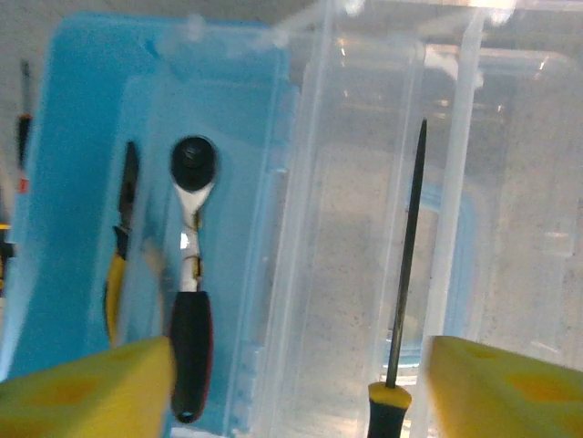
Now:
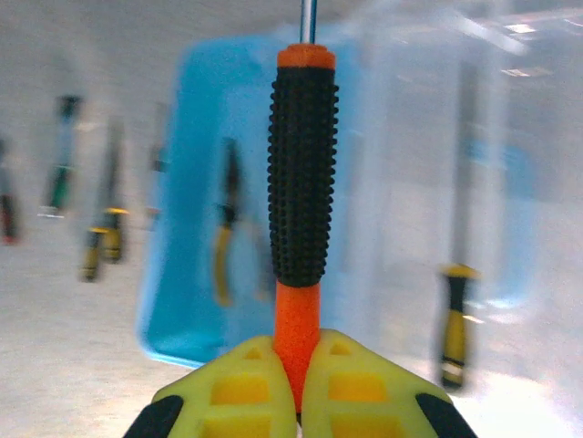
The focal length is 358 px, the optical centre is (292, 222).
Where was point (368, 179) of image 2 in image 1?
[297, 211]
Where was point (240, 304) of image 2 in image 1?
hidden
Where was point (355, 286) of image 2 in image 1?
[274, 337]
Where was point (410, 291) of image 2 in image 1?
[334, 347]
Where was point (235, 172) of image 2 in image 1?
[134, 186]
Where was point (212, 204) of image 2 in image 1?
[105, 224]
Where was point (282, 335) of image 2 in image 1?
moved
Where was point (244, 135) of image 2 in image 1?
[148, 138]
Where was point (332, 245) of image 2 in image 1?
[249, 288]
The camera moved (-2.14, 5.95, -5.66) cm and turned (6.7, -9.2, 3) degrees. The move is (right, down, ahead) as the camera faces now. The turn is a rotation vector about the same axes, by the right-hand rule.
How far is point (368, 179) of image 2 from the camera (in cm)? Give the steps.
In image 1: (297, 211)
Lens distortion: small
With the camera's turn undone = (297, 211) rotated by (-6.7, 9.2, -3) degrees = (356, 251)
Parallax in y = 251 − 179 = 72 px
Pixels from centre = 251 − 222 = 29 px
Depth = (focal length × move down − pixels from centre × move ahead) / parallax = (358 × 5.95 − 29 × (-5.66)) / 72 = (2130.1 − (-164.14)) / 72 = 2294.24 / 72 = 31.9 cm
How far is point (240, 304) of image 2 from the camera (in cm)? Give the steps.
In image 1: hidden, so can't triangulate
Depth by eye ≈ 33.2 cm
